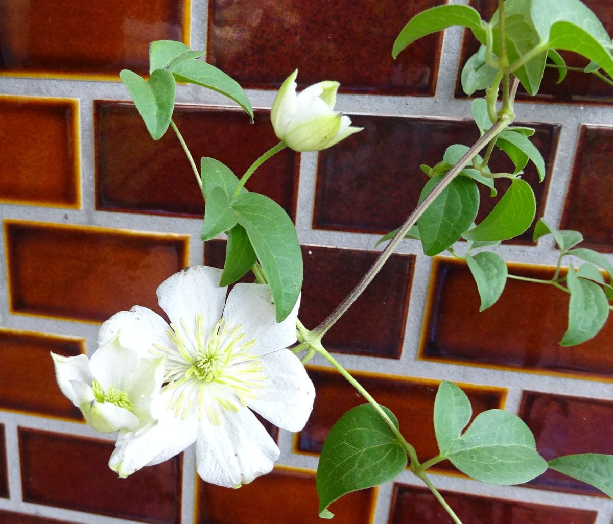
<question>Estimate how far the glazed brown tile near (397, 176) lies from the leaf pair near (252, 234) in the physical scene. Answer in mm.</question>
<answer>~129 mm</answer>
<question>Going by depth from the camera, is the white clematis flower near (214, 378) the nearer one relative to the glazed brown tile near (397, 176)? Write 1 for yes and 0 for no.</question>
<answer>1</answer>
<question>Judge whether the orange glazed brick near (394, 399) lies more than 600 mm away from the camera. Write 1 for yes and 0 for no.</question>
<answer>0</answer>
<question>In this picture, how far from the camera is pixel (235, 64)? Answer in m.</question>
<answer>~0.305 m</answer>
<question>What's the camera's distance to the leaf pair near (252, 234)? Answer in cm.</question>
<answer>~20.5 cm</answer>
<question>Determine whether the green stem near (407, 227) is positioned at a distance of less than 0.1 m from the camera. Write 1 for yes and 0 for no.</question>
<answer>0</answer>
